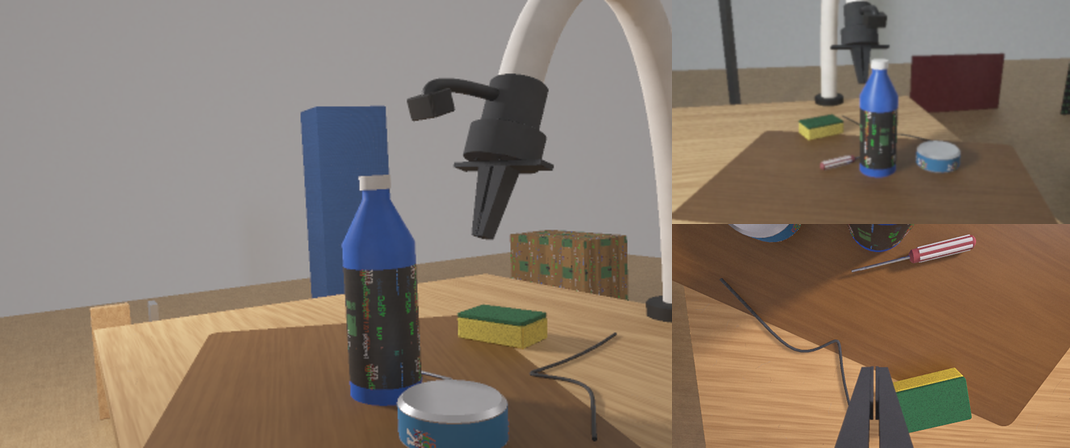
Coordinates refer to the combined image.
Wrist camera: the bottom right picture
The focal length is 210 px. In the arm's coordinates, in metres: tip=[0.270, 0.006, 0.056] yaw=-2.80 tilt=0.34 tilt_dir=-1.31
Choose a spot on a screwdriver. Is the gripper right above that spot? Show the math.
Screwdriver: at (932, 251)
Going straight down, the gripper lands at: (871, 327)
Gap right in the picture ≈ 0.067 m
Gap up in the picture ≈ 0.089 m
Picture right, in the arm's axes = (cos(yaw), sin(yaw)) = (cos(-2.80), sin(-2.80)) = (-0.942, -0.335)
Picture up, in the arm's axes = (-sin(yaw), cos(yaw)) = (0.335, -0.942)
Move = gap right · picture right + gap up · picture up = 0.067 · (-0.942, -0.335) + 0.089 · (0.335, -0.942) = (-0.033, -0.106) m
Goal = tip + move = (0.270, 0.006) + (-0.033, -0.106) = (0.237, -0.100) m
Length of the move = √((-0.033)² + (-0.106)²) = 0.111 m
Lined up (within 0.02 m)? 0.111 ≥ 0.02, so no
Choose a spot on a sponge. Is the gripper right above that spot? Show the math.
Sponge: at (933, 399)
Going straight down, the gripper lands at: (871, 327)
Gap right in the picture ≈ 0.076 m
Gap up in the picture ≈ -0.084 m
Picture right, in the arm's axes = (cos(yaw), sin(yaw)) = (cos(-2.80), sin(-2.80)) = (-0.942, -0.335)
Picture up, in the arm's axes = (-sin(yaw), cos(yaw)) = (0.335, -0.942)
Move = gap right · picture right + gap up · picture up = 0.076 · (-0.942, -0.335) + (-0.084) · (0.335, -0.942) = (-0.100, 0.054) m
Goal = tip + move = (0.270, 0.006) + (-0.100, 0.054) = (0.170, 0.060) m
Length of the move = √((-0.100)² + 0.054²) = 0.114 m
Lined up (within 0.02 m)? 0.114 ≥ 0.02, so no
